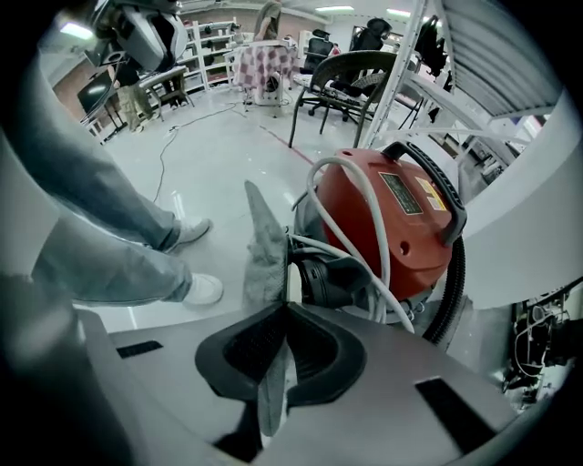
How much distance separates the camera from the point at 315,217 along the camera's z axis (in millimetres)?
192

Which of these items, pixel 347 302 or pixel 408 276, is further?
pixel 347 302

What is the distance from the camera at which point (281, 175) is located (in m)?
0.728

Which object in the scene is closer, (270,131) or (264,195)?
(264,195)

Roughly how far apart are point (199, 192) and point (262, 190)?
1.145 feet

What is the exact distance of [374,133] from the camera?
0.430m

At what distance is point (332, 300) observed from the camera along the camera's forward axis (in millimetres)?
121

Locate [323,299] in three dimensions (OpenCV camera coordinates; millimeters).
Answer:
(33, 65, 123)

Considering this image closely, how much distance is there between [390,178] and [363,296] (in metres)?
0.137

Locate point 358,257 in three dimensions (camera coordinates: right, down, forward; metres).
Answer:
(0.063, 0.022, 0.117)

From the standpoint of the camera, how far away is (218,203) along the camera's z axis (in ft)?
2.052

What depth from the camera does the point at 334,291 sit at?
121mm

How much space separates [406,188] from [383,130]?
51.0 centimetres

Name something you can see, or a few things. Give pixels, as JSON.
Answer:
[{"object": "black hose", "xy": [453, 283]}, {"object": "black chair", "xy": [351, 86]}]

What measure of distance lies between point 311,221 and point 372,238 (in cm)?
10.6

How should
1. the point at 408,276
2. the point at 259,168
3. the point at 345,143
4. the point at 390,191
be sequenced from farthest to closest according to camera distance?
the point at 345,143
the point at 259,168
the point at 390,191
the point at 408,276

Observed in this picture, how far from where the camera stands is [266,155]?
2.626 feet

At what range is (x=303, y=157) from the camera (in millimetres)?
812
